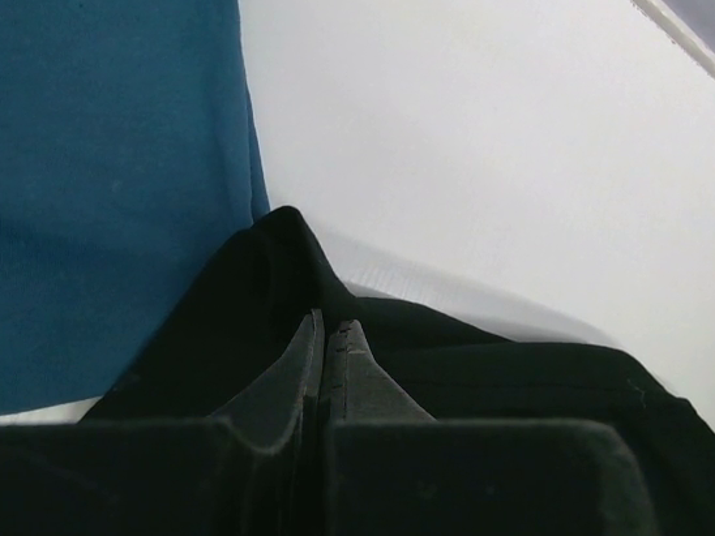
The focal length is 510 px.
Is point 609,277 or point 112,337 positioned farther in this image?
point 609,277

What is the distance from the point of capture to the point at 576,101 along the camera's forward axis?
11.98 inches

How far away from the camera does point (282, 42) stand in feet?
0.766

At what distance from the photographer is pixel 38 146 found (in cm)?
18.3

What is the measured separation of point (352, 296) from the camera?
24.1cm

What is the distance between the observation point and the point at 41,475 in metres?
0.032

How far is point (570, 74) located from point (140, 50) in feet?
0.784

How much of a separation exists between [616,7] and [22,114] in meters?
0.331

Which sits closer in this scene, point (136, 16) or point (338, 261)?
point (136, 16)

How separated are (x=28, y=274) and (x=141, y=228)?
0.137 ft

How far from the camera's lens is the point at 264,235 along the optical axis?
0.210 metres

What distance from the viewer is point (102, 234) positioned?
19.2cm

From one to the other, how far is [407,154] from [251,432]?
0.210m

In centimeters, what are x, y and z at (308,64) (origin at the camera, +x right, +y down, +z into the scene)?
(-2.3, -9.5, 23.8)

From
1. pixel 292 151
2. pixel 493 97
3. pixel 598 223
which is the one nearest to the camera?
pixel 292 151

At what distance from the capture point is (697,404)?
357mm

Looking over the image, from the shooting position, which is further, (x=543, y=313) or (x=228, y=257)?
(x=543, y=313)

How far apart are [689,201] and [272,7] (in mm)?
301

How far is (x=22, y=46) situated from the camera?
0.590 ft

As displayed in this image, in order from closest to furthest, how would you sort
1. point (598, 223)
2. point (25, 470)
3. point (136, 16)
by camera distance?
point (25, 470)
point (136, 16)
point (598, 223)

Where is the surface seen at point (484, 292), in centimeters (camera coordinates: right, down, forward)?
(7.0, 1.4, 28.1)

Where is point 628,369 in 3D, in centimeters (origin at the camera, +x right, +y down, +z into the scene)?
(16.6, 6.2, 31.0)

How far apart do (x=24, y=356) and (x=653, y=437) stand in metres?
0.349
